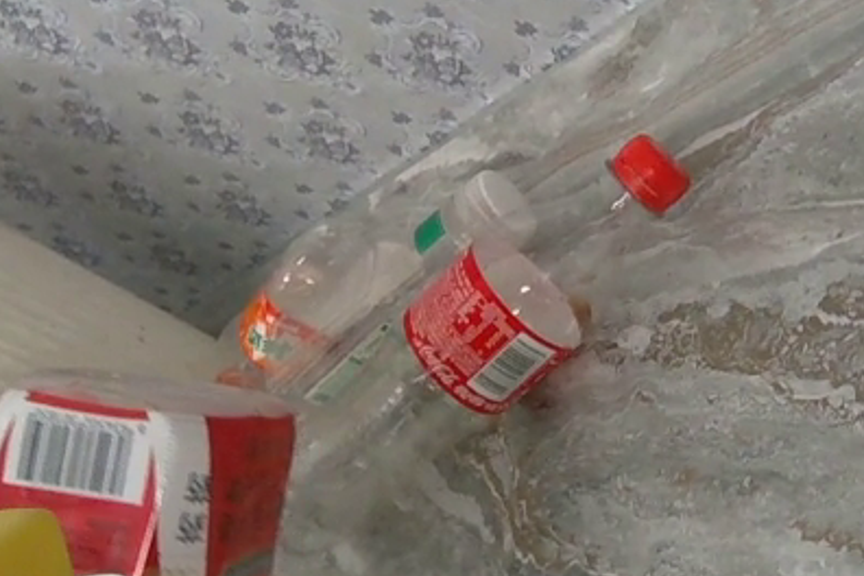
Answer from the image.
the red cap aperture needed ... 0.021 m
longest extent of the red cap ... 0.030 m
